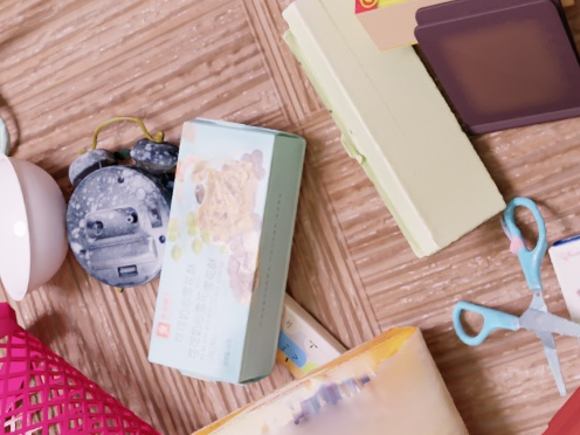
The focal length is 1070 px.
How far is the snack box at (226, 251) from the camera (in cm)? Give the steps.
Opposite edges: (246, 125), (207, 380)
Physical size ≈ 18.0 cm
Size in the image = √((246 - 207)² + (380 - 125)²) = 258 px
Distance = focal length · physical size / size in the image = 1070 · 18.0 / 258 = 74.7 cm
